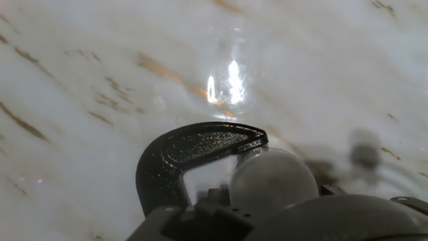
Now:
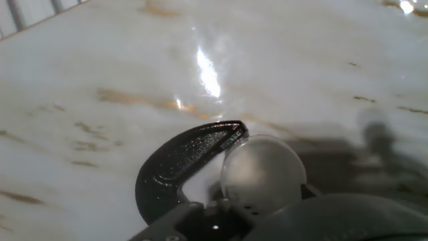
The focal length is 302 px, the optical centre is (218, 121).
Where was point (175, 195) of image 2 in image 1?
[176, 179]
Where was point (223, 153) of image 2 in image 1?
[237, 155]
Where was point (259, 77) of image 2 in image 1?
[295, 96]
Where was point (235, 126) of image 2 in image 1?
[258, 134]
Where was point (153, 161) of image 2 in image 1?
[167, 139]
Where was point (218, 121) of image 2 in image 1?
[243, 123]
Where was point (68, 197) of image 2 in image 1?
[73, 144]
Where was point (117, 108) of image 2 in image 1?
[150, 76]
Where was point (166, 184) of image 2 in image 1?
[171, 165]
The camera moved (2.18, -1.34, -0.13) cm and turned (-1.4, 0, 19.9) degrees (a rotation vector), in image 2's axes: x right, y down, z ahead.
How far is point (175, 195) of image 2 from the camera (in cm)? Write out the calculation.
Match in image 1: (176, 179)
Lens distortion: small
Corrected for the turn = (176, 179) rotated by (1.4, 0, -19.9) degrees = (197, 182)
Shift in x = 197 - 175 = 22 px
Pixels from centre = 197 - 218 = -21 px
Depth = (focal length · move right - pixels from centre · move ahead) / shift = (302 · 2.18 - (-21) · (-0.13)) / 22 = (658.36 - 2.73) / 22 = 655.63 / 22 = 29.8 cm
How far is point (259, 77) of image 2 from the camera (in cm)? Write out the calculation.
Match in image 1: (295, 96)
Lens distortion: small
Corrected for the turn = (295, 96) rotated by (1.4, 0, -19.9) degrees = (281, 64)
Shift in x = 281 - 259 = 22 px
Pixels from centre = 281 - 218 = 63 px
Depth = (focal length · move right - pixels from centre · move ahead) / shift = (302 · 2.18 - 63 · (-0.13)) / 22 = (658.36 - (-8.19)) / 22 = 666.55 / 22 = 30.3 cm
